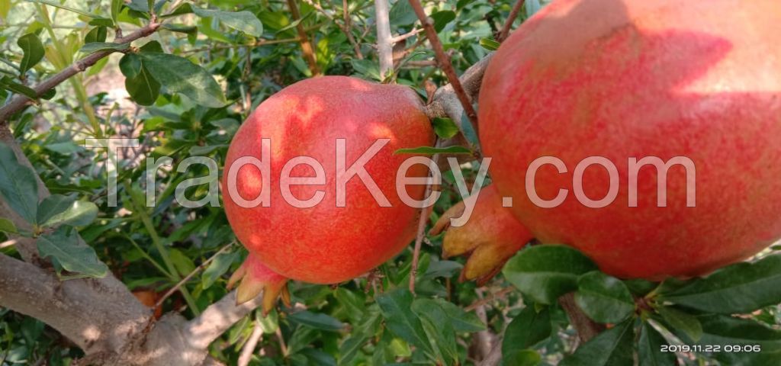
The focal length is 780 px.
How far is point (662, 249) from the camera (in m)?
0.228
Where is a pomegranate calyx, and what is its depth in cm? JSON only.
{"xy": [259, 284], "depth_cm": 35.5}
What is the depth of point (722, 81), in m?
0.212
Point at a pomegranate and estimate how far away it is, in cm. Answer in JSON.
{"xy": [318, 140], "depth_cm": 30.6}
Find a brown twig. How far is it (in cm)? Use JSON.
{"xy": [422, 229], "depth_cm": 29.9}
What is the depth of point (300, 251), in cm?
31.0
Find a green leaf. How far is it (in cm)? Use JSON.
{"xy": [547, 271], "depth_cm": 23.1}
